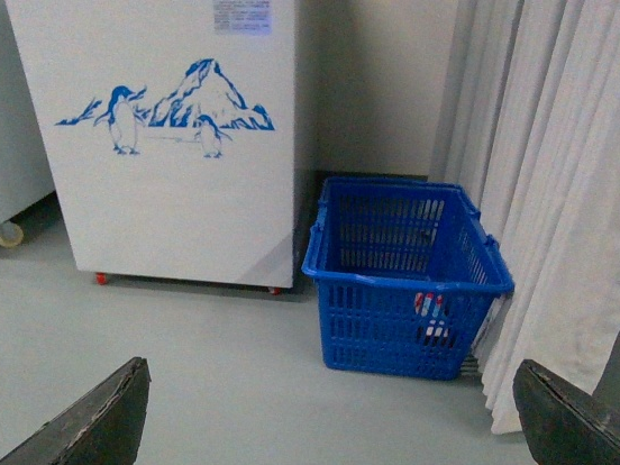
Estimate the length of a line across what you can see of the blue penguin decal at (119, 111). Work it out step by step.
True size ≈ 12.6 cm
Opposite edges: (115, 151), (123, 85)
Apparent size = √((123 − 115)² + (151 − 85)²) = 66 px
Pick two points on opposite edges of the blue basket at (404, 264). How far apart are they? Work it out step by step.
True size ≈ 32.5 cm
Opposite edges: (303, 267), (512, 289)
Apparent size = √((512 − 303)² + (289 − 267)²) = 210 px
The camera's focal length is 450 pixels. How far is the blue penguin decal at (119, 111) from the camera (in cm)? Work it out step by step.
Distance from the camera = focal length × true size / apparent size = 450 × 12.6 / 66 = 85.9 cm
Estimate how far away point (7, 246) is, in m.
1.21
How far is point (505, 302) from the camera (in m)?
0.72
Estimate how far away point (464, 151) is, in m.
1.06
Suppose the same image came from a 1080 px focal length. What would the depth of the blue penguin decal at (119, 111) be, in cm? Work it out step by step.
Distance from the camera = focal length × true size / apparent size = 1080 × 12.6 / 66 = 206.2 cm
